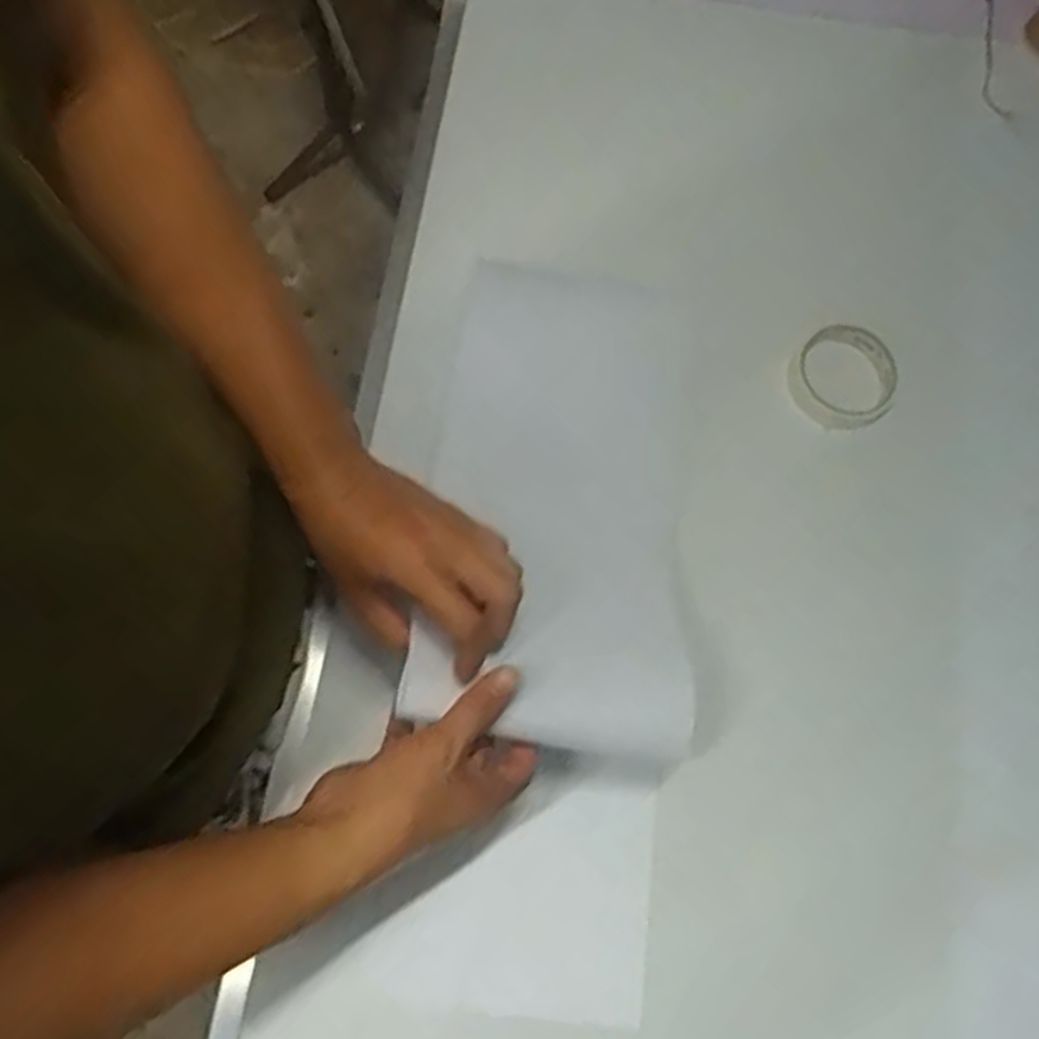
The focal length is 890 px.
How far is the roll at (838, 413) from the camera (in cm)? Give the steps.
Edges: (787, 377), (897, 377)
Actual size ≈ 9.2 cm
Apparent size = 897 - 787 = 110 px
Depth = focal length × actual size / apparent size = 890 × 9.2 / 110 = 74.4 cm
